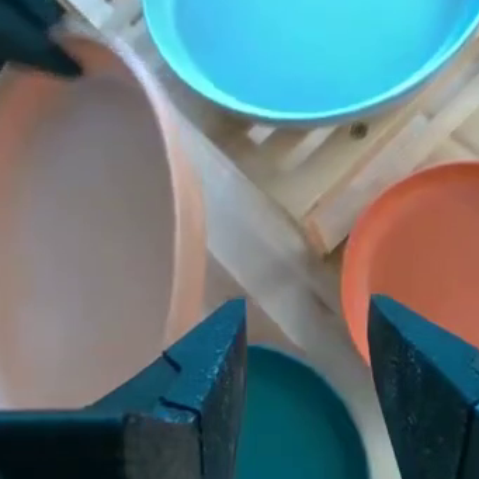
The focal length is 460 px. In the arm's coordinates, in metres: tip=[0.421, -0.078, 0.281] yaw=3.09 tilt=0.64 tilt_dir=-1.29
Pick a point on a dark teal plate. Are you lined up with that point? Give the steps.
Dark teal plate: pixel (301, 450)
Going straight down, the gripper lands at: (358, 339)
Offset right in the picture ≈ -0.047 m
Offset up in the picture ≈ -0.087 m
Picture right, in the arm's axes = (cos(yaw), sin(yaw)) = (cos(3.09), sin(3.09)) = (-0.999, 0.052)
Picture up, in the arm's axes = (-sin(yaw), cos(yaw)) = (-0.052, -0.999)
Move = offset right * picture right + offset up * picture up = -0.047 * (-0.999, 0.052) + (-0.087) * (-0.052, -0.999) = (0.051, 0.084) m
New position = tip + move = (0.421, -0.078) + (0.051, 0.084) = (0.472, 0.006) m
Distance to move = sqrt(0.051^2 + 0.084^2) = 0.098 m
Lined up (within 0.02 m)? 0.098 >= 0.02, so no
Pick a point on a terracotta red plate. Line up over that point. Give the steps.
Terracotta red plate: pixel (475, 245)
Going straight down, the gripper lands at: (358, 339)
Offset right in the picture ≈ 0.097 m
Offset up in the picture ≈ 0.074 m
Picture right, in the arm's axes = (cos(yaw), sin(yaw)) = (cos(3.09), sin(3.09)) = (-0.999, 0.052)
Picture up, in the arm's axes = (-sin(yaw), cos(yaw)) = (-0.052, -0.999)
Move = offset right * picture right + offset up * picture up = 0.097 * (-0.999, 0.052) + 0.074 * (-0.052, -0.999) = (-0.101, -0.069) m
New position = tip + move = (0.421, -0.078) + (-0.101, -0.069) = (0.320, -0.147) m
Distance to move = sqrt((-0.101)^2 + (-0.069)^2) = 0.122 m
Lined up before moving (within 0.02 m)? 0.122 >= 0.02, so no
